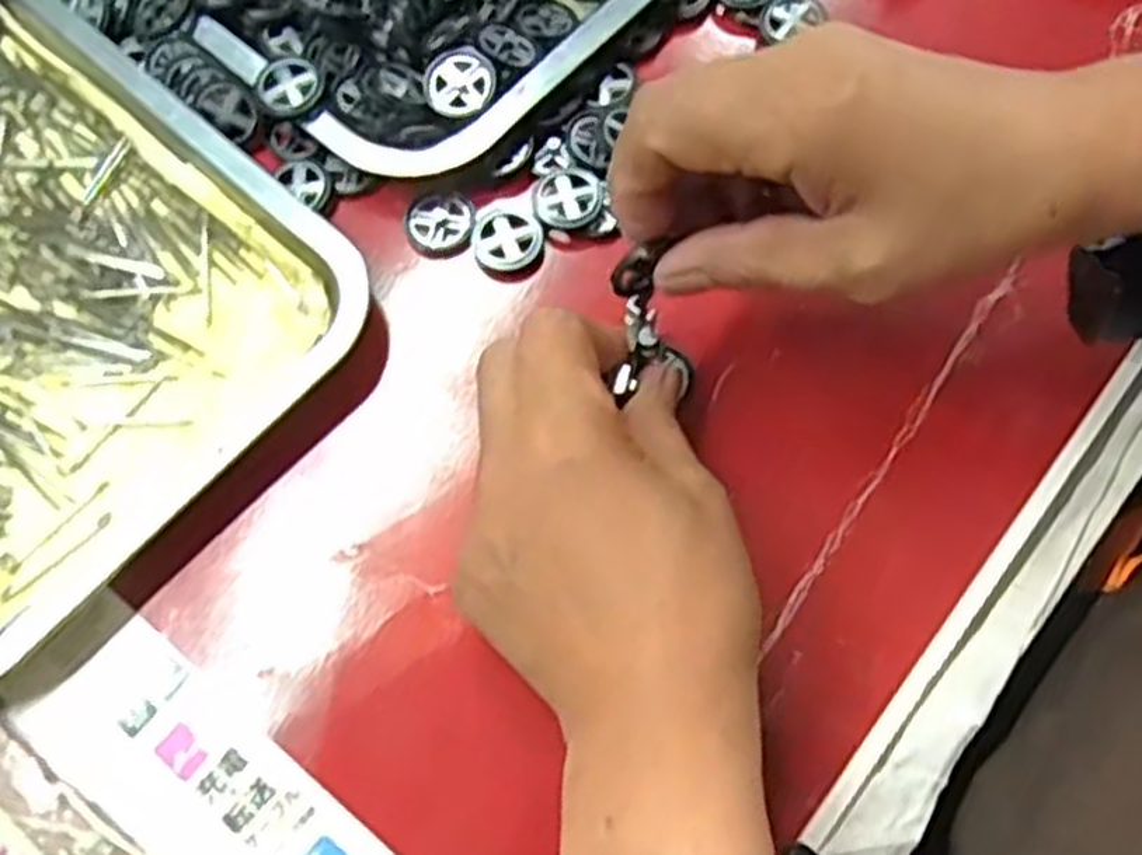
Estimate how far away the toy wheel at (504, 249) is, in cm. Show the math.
Edge pixels: (471, 242), (545, 242)
Actual span ≈ 2.9 cm
Span in pixels = 545 - 471 = 74 px
Focal length ≈ 1010 px
Depth = focal length * actual span / span in pixels = 1010 * 2.9 / 74 = 39.6 cm
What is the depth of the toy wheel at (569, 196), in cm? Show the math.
Edge pixels: (532, 195), (606, 195)
Actual span ≈ 2.9 cm
Span in pixels = 606 - 532 = 74 px
Depth = focal length * actual span / span in pixels = 1010 * 2.9 / 74 = 39.6 cm
